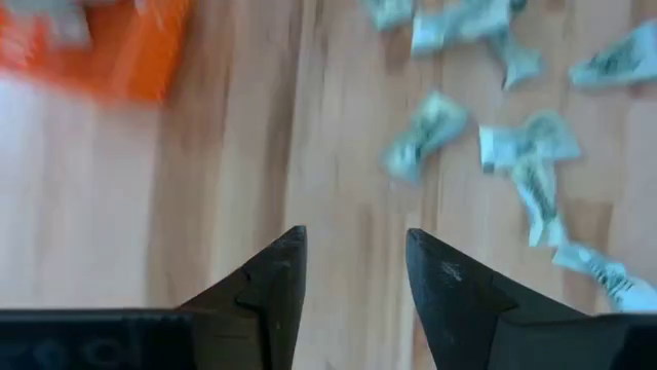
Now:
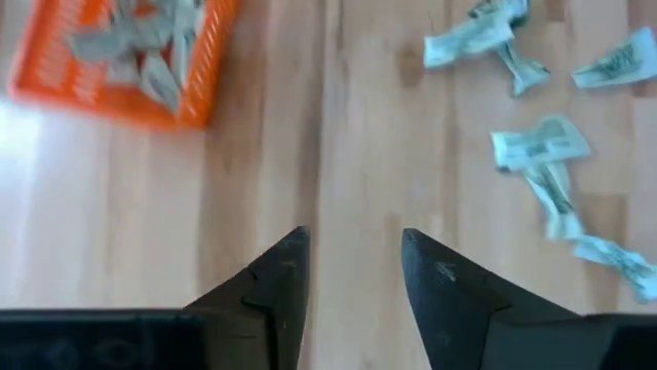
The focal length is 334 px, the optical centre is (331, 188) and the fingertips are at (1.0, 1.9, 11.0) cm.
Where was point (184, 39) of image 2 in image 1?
out of view
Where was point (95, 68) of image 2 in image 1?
[31, 20]
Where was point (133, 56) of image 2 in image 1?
[83, 9]
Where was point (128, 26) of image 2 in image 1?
out of view
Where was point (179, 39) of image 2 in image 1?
out of view
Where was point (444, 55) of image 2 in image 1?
[434, 38]
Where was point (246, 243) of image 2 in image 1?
[204, 235]
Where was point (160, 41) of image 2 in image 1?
out of view
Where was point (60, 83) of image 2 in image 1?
out of view
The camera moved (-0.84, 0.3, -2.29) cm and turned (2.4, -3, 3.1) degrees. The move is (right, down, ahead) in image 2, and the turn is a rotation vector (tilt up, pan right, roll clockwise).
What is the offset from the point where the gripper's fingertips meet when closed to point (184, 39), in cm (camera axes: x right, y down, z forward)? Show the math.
Match in image 1: out of view, so can't triangulate
Estimated depth ≈ 23.8 cm
Right of the camera = (x − centre x) × depth ÷ focal length = (184 − 331) × 23.8 ÷ 334 = -10.5 cm
Down from the camera = (y − centre y) × depth ÷ focal length = (39 − 188) × 23.8 ÷ 334 = -10.6 cm
Offset = (right, down, depth) − fingertips = (-10.5, -10.6, 23.8) − (1.0, 1.9, 11.0) = (-11.5, -12.5, 12.8) cm
If I closed now, would that point be between the fingertips? no
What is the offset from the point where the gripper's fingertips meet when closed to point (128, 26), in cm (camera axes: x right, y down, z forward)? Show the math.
Match in image 1: out of view, so can't triangulate
Estimated depth ≈ 23.9 cm
Right of the camera ≈ -14.7 cm
Down from the camera ≈ -11.7 cm
Offset = (right, down, depth) − fingertips = (-14.7, -11.7, 23.9) − (1.0, 1.9, 11.0) = (-15.7, -13.6, 12.9) cm
If I closed now, would that point be between the fingertips? no
